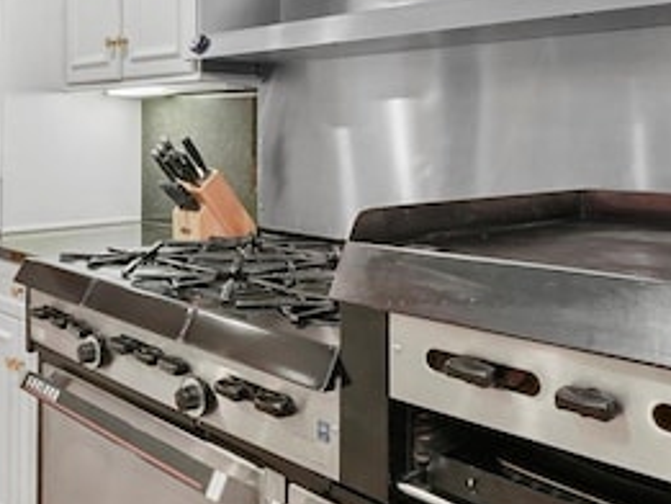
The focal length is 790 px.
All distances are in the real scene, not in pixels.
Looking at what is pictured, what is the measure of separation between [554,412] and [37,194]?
201cm

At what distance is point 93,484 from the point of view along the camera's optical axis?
6.00ft

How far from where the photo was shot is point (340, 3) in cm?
208

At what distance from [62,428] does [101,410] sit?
0.21 meters

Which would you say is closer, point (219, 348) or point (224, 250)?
point (219, 348)

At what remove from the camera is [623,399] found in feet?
3.06

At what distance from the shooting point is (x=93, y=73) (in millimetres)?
2400

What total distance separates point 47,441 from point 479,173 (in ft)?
4.09

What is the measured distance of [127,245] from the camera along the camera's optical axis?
225cm

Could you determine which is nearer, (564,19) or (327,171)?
(564,19)

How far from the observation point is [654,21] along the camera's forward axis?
153cm

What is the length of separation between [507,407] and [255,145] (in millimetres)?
1526

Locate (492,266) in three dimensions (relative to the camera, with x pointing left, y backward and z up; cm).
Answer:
(-19, -102, -1)

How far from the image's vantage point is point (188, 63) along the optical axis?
82.2 inches

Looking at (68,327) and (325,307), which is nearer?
(325,307)

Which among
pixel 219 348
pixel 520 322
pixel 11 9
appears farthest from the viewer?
pixel 11 9

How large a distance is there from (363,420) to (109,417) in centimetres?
77

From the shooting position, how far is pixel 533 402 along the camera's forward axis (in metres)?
1.01

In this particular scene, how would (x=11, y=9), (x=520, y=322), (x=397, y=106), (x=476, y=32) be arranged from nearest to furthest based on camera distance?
1. (x=520, y=322)
2. (x=476, y=32)
3. (x=397, y=106)
4. (x=11, y=9)

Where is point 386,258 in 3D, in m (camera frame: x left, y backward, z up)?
(-0.07, -1.13, 0.00)

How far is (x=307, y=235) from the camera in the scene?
2258 millimetres

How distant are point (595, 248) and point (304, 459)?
22.1 inches

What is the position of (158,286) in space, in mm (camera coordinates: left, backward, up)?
(370, -1615, -68)
